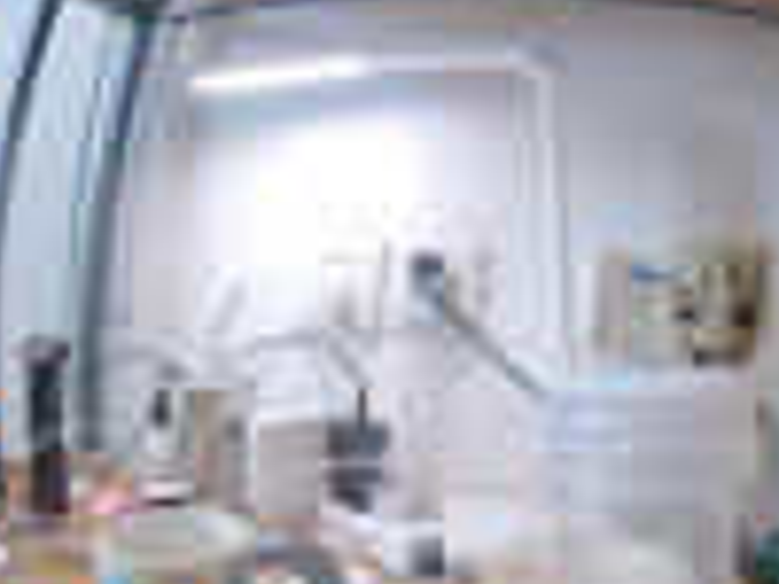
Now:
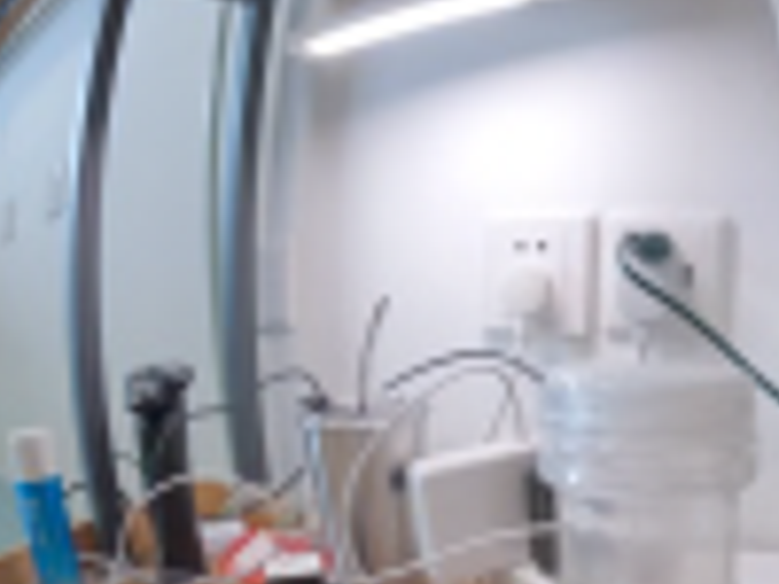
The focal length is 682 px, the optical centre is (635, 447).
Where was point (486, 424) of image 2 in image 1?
[297, 392]
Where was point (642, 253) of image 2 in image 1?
[424, 269]
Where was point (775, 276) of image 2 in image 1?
[519, 290]
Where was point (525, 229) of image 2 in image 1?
[335, 247]
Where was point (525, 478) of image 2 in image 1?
[330, 433]
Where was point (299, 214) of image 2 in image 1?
[151, 218]
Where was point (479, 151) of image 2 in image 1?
[304, 180]
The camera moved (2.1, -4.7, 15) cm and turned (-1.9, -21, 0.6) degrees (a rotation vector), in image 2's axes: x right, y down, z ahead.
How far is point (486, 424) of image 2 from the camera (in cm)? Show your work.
Same point in image 1: (297, 392)
Lens distortion: too large to triangulate
Estimated depth ≈ 50.9 cm
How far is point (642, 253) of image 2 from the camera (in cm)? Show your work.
Same point in image 1: (424, 269)
Lens distortion: too large to triangulate
Estimated depth ≈ 41.8 cm
